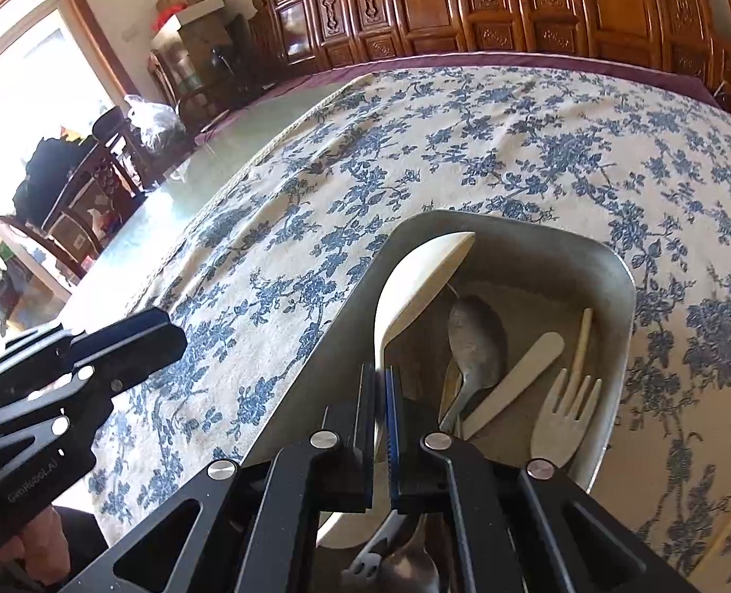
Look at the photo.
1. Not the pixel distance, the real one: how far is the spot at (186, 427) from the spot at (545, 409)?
0.235 metres
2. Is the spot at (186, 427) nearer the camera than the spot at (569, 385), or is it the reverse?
the spot at (569, 385)
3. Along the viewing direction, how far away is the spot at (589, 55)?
0.641 metres
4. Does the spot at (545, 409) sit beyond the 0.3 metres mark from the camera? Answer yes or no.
no
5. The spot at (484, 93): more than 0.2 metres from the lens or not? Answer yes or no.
yes
